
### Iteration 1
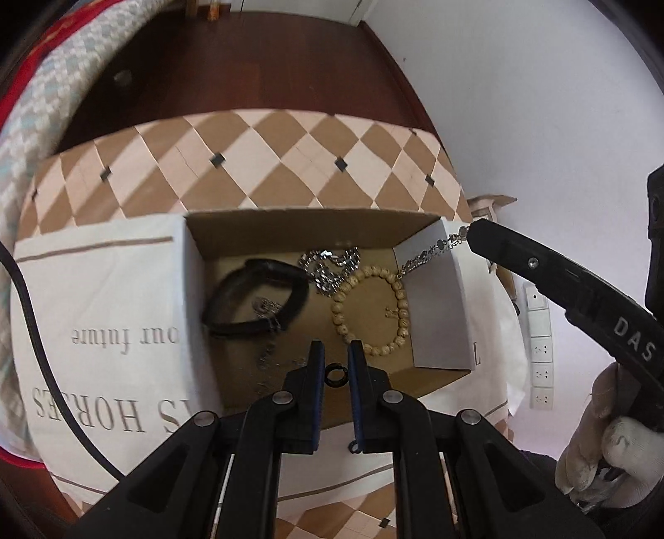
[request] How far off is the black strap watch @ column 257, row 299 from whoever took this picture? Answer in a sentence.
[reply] Along the camera's viewing axis, the black strap watch @ column 257, row 299 is 18.6 centimeters out.
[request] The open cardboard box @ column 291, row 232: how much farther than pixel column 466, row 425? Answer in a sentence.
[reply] Along the optical axis, the open cardboard box @ column 291, row 232 lies beyond pixel column 466, row 425 by 10.5 centimeters.
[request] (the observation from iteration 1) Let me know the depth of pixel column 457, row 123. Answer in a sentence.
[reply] Looking through the camera, pixel column 457, row 123 is about 81.7 centimeters away.

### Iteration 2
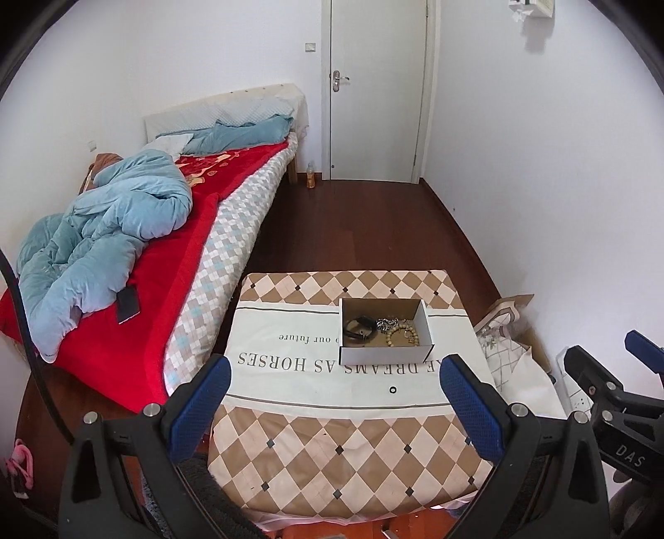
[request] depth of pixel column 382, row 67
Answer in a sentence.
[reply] From the lens, pixel column 382, row 67 is about 152.6 centimeters away.
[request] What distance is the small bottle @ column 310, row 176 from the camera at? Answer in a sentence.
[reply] Looking through the camera, the small bottle @ column 310, row 176 is about 211.6 centimeters away.
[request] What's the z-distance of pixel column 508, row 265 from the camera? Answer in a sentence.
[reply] Along the camera's viewing axis, pixel column 508, row 265 is 107.1 centimeters out.

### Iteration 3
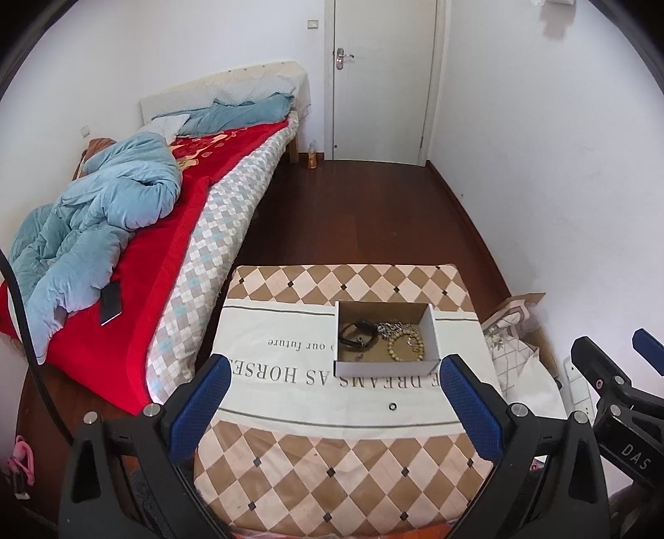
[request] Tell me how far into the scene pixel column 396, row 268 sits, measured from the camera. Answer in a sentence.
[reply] The distance from the camera to pixel column 396, row 268 is 61.8 centimeters.
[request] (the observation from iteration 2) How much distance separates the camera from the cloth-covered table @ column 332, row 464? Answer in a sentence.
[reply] In camera coordinates, the cloth-covered table @ column 332, row 464 has a depth of 35.1 centimeters.
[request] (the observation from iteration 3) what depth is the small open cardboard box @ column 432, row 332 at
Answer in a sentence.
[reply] Seen from the camera, the small open cardboard box @ column 432, row 332 lies at a depth of 43.4 centimeters.
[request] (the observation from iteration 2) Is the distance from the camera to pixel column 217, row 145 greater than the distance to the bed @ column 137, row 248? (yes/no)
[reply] yes
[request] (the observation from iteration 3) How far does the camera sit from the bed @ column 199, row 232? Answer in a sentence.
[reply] The picture puts the bed @ column 199, row 232 at a depth of 66.9 centimeters.
